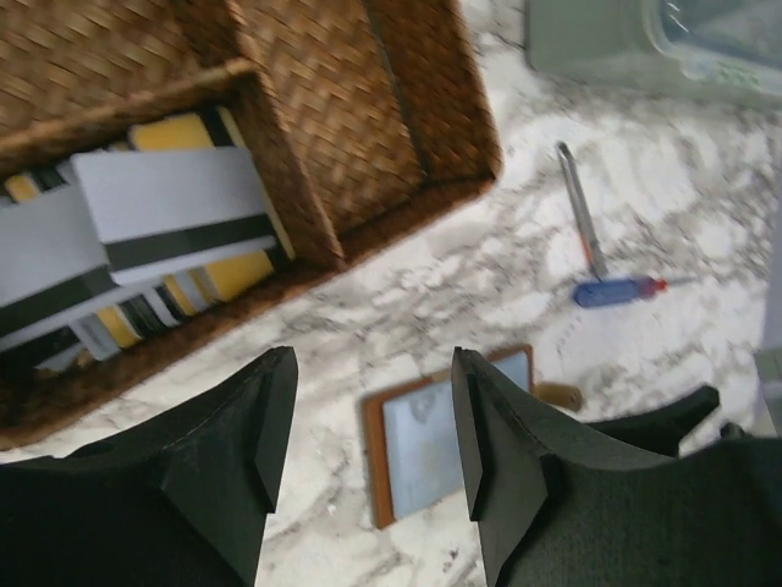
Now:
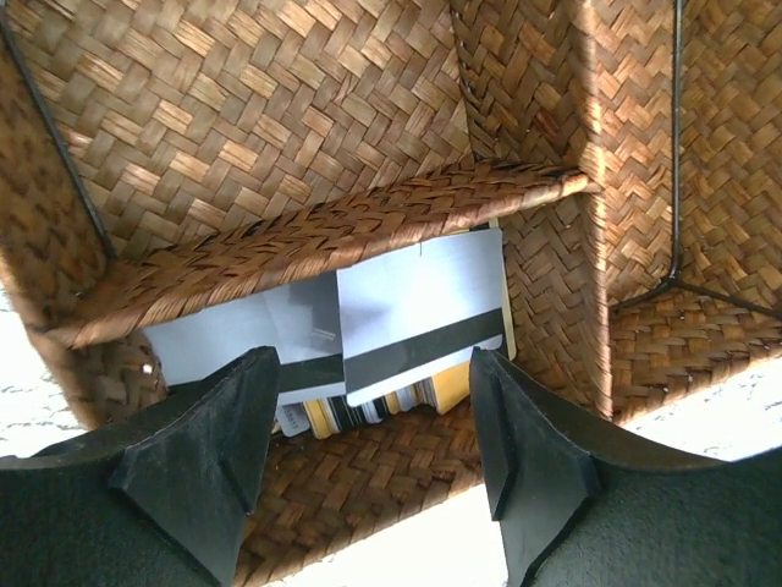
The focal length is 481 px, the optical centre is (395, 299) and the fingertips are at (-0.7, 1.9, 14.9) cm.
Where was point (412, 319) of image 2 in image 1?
[169, 215]
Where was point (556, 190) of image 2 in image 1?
[220, 67]
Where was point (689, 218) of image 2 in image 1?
[418, 129]
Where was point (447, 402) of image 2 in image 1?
[229, 290]
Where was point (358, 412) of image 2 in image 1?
[150, 313]
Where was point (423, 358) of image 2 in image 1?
[188, 249]
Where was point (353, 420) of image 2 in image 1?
[150, 324]
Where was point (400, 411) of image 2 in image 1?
[195, 312]
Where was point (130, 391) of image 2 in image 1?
out of view
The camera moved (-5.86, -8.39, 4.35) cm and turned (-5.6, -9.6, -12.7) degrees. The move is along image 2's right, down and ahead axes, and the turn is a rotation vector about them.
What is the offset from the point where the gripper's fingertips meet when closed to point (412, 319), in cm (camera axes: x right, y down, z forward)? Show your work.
Same point in image 1: (169, 215)
Lens distortion: small
Corrected for the turn = (169, 215) rotated by (5.6, 9.6, 12.7) degrees = (284, 134)
Shift in y = 134 - 319 = -185 px
Pixels from centre = 134 - 299 = -165 px
Depth = (focal length × move down - pixels from centre × move ahead) / shift = (481 × (-8.39) - (-165) × 4.35) / (-185) = (-4035.59 - (-717.75)) / (-185) = -3317.84 / (-185) = 17.9 cm
Right of the camera = (x - centre x) × depth / focal length = (412 - 395) × 17.9 / 481 = 0.6 cm
Down from the camera = (y - centre y) × depth / focal length = (319 - 299) × 17.9 / 481 = 0.7 cm
Offset = (right, down, depth) - fingertips = (0.6, 0.7, 17.9) - (-0.7, 1.9, 14.9) = (1.3, -1.2, 3.0) cm
If I closed now, would that point be between the fingertips? no
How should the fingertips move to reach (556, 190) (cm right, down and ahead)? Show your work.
Same point in image 1: (220, 67)
Lens distortion: small
Corrected for the turn = (220, 67) rotated by (5.6, 9.6, 12.7) degrees = (359, -9)
Shift in y = -9 - 190 = -199 px
Pixels from centre = -9 - 299 = -308 px
Depth = (focal length × move down - pixels from centre × move ahead) / shift = (481 × (-8.39) - (-308) × 4.35) / (-199) = (-4035.59 - (-1339.8)) / (-199) = -2695.79 / (-199) = 13.5 cm
Right of the camera = (x - centre x) × depth / focal length = (556 - 395) × 13.5 / 481 = 4.5 cm
Down from the camera = (y - centre y) × depth / focal length = (190 - 299) × 13.5 / 481 = -3.1 cm
Offset = (right, down, depth) - fingertips = (4.5, -3.1, 13.5) - (-0.7, 1.9, 14.9) = (5.2, -5.0, -1.4) cm
If I closed now, would that point be between the fingertips? no
